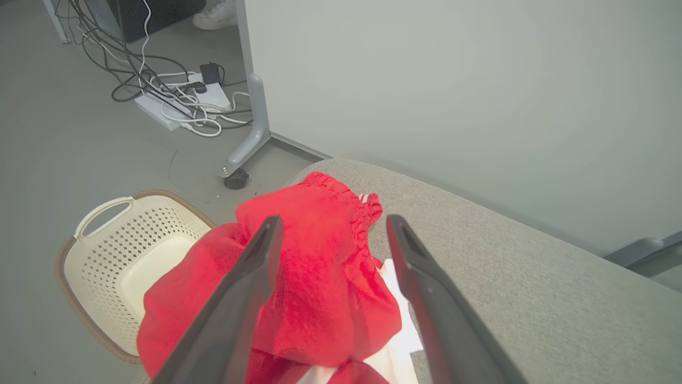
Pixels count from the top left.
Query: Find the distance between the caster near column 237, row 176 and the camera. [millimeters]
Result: 747 millimeters.
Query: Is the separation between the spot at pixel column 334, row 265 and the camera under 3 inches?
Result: No.
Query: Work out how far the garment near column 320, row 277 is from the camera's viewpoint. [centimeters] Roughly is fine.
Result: 15 centimeters.
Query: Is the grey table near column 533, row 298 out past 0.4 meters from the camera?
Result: No.
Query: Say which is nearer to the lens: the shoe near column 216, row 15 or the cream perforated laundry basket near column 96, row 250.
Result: The cream perforated laundry basket.
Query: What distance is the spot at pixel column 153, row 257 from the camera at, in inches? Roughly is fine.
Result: 24 inches.
